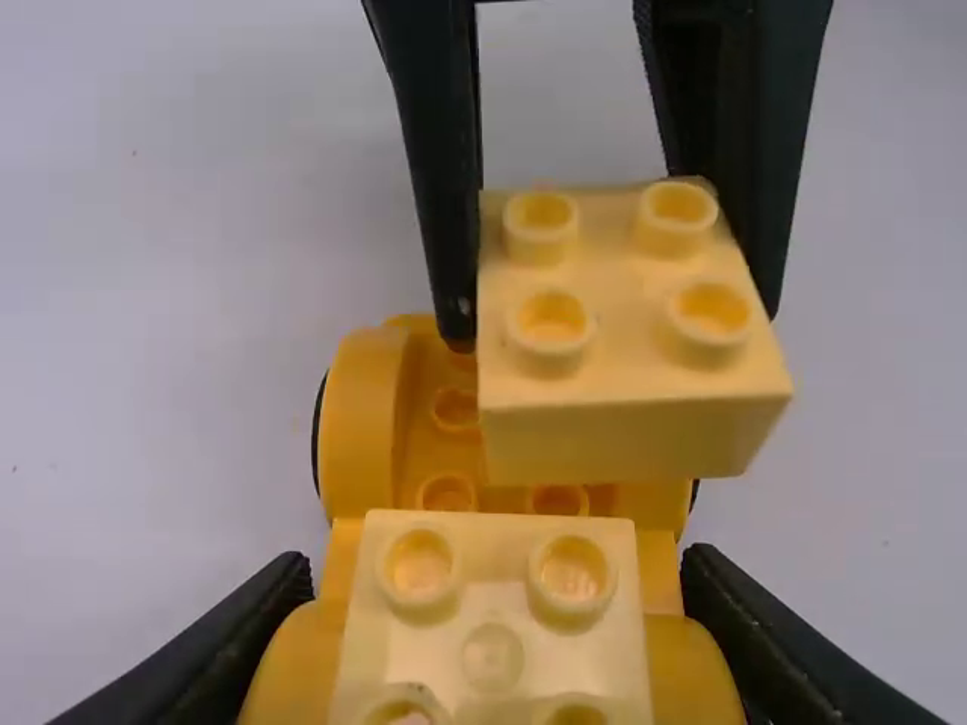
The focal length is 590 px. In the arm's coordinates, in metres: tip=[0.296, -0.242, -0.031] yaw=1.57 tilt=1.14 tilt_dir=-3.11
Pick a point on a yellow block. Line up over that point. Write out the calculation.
Yellow block: pixel (401, 446)
Going straight down, the gripper lands at: (499, 582)
Offset right in the image ≈ -0.013 m
Offset up in the image ≈ 0.014 m
Image right, in the arm's axes = (cos(yaw), sin(yaw)) = (cos(1.57), sin(1.57)) = (0.001, 1.000)
Image up, in the arm's axes = (-sin(yaw), cos(yaw)) = (-1.000, 0.001)
Move = offset right × image right + offset up × image up = -0.013 × (0.001, 1.000) + 0.014 × (-1.000, 0.001) = (-0.014, -0.013) m
New position = tip + move = (0.296, -0.242) + (-0.014, -0.013) = (0.282, -0.255) m
Length of the move = √((-0.014)² + (-0.013)²) = 0.019 m
Lined up before moving (within 0.02 m)? 0.019 < 0.02, so yes
